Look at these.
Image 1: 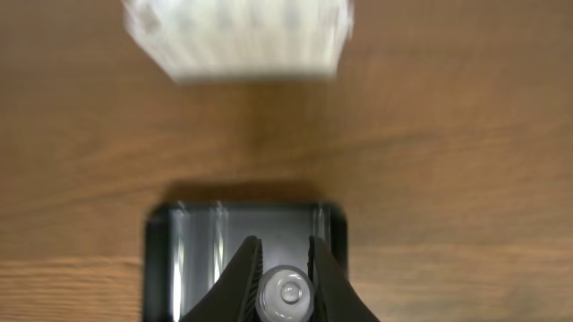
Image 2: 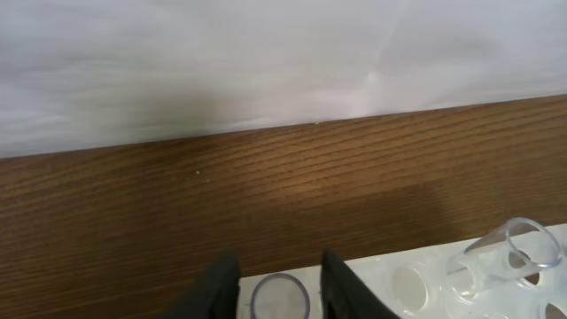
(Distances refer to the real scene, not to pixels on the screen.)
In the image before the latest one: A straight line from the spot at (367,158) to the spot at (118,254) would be twenty-seven centimetres long.
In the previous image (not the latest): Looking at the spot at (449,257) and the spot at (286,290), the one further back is the spot at (449,257).
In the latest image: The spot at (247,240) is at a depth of twenty-two centimetres.
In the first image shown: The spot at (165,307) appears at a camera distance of twenty-seven centimetres.
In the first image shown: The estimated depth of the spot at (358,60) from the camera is thirty-two centimetres.
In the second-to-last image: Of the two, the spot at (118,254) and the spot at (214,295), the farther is the spot at (118,254).
